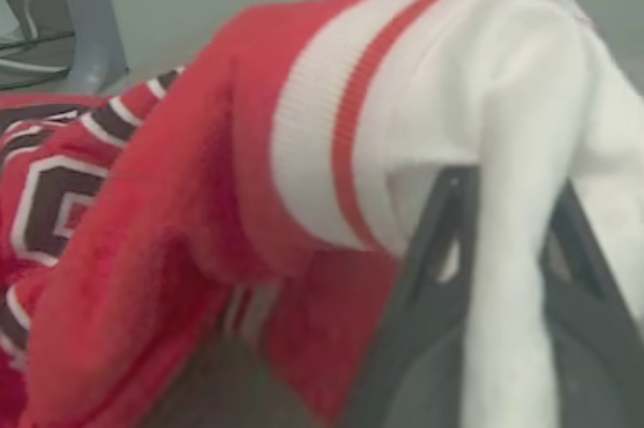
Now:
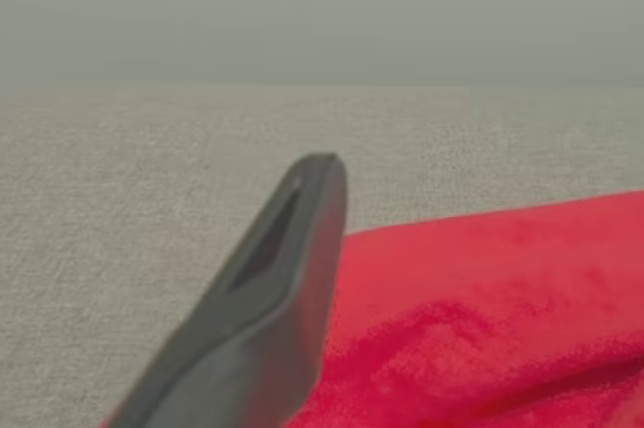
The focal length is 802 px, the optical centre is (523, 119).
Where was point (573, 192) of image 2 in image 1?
out of view
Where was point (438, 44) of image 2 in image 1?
out of view
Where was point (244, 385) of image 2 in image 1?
on the gripper
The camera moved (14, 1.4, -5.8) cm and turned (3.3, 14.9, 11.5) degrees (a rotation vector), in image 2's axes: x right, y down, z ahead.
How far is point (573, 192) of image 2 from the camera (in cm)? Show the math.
In image 1: out of view, so can't triangulate
Estimated depth ≈ 35.2 cm
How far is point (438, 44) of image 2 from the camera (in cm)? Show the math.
In image 1: out of view, so can't triangulate
Estimated depth ≈ 73.3 cm
